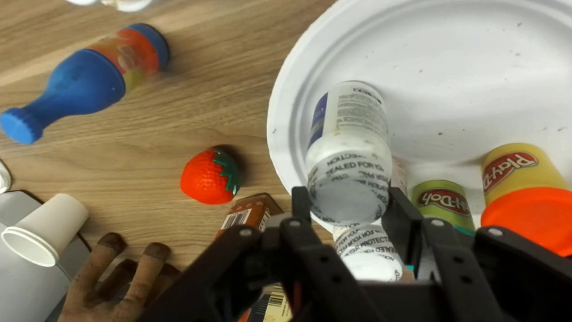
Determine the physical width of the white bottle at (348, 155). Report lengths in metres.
roughly 0.04 m
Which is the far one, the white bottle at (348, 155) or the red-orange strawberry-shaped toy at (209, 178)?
the red-orange strawberry-shaped toy
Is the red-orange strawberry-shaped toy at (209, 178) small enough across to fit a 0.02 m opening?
nope
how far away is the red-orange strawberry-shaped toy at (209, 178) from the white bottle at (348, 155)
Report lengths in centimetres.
roughly 13 cm
